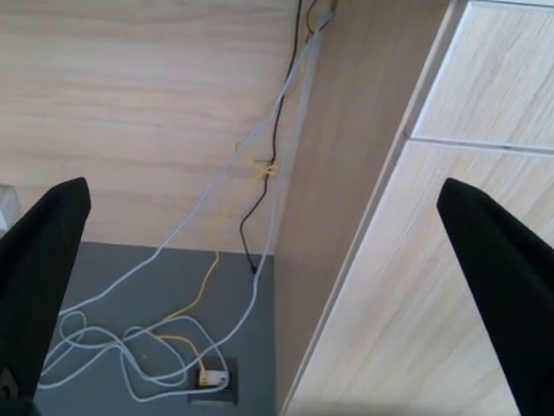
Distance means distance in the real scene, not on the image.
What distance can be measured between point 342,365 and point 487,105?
19.66 inches

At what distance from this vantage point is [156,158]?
1.089 metres

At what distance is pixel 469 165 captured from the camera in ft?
1.479

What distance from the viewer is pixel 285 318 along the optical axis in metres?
1.024

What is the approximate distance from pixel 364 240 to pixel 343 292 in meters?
0.107

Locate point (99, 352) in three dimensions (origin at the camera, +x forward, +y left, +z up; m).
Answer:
(1.100, 0.427, -0.352)

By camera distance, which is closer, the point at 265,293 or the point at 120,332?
the point at 120,332

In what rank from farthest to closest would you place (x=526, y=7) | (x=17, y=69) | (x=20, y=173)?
(x=20, y=173) → (x=17, y=69) → (x=526, y=7)

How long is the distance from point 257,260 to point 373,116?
2.791ft

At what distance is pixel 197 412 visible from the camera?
1051mm

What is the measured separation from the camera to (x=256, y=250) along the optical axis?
4.357ft

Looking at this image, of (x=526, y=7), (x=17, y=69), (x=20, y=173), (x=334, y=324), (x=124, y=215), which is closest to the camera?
(x=526, y=7)

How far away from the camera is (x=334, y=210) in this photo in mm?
663

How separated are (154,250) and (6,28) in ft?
2.192

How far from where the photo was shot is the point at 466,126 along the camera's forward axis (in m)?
0.419

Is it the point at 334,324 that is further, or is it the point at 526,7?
the point at 334,324

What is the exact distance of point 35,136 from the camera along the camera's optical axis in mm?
1042

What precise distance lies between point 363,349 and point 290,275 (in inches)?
11.92

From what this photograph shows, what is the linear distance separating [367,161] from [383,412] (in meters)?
0.603

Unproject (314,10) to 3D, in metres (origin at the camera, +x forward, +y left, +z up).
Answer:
(0.830, -0.066, 0.342)

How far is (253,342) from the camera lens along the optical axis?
1.170 meters

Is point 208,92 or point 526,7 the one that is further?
point 208,92

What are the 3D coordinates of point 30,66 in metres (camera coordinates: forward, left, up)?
(0.914, 0.499, 0.286)
